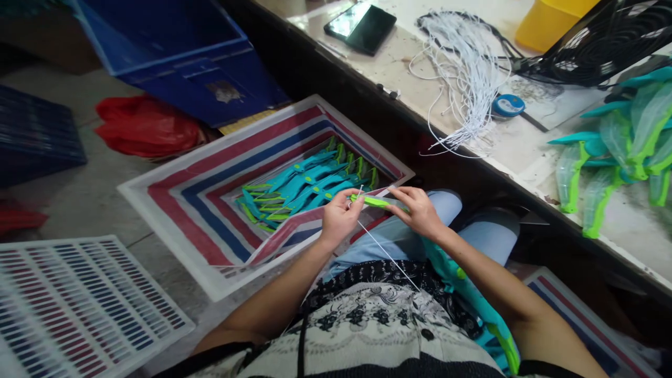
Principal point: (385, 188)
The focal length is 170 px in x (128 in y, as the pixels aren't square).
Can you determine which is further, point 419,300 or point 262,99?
point 262,99

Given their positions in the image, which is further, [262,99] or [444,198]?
[262,99]

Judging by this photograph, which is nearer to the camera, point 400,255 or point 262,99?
point 400,255

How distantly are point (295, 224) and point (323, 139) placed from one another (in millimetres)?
609

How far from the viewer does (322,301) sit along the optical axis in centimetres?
29.2

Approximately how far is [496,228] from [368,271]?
13.65 inches

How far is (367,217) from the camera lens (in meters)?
0.98

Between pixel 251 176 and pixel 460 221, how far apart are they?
3.487 ft

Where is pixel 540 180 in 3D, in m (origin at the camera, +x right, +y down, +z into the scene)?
(0.310, -0.022, 0.333)

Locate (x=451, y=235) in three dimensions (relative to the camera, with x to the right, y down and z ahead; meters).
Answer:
(0.119, 0.108, 0.296)

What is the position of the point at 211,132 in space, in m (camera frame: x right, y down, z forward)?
(-0.793, -0.343, 0.764)

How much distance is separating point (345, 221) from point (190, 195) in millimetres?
952

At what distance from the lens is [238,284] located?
1.875ft

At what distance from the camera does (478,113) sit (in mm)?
350

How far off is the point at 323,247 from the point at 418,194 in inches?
8.05

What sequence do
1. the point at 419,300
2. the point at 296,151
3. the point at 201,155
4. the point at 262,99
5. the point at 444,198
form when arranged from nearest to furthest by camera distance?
the point at 419,300 → the point at 444,198 → the point at 201,155 → the point at 262,99 → the point at 296,151

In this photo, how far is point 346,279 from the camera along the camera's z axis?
0.34m

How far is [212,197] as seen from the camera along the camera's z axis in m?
0.85

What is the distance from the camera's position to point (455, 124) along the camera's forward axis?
0.36m

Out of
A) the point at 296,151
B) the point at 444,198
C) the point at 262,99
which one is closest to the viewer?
the point at 444,198

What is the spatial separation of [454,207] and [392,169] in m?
0.34

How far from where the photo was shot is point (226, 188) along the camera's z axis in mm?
868

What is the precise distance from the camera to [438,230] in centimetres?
29.1
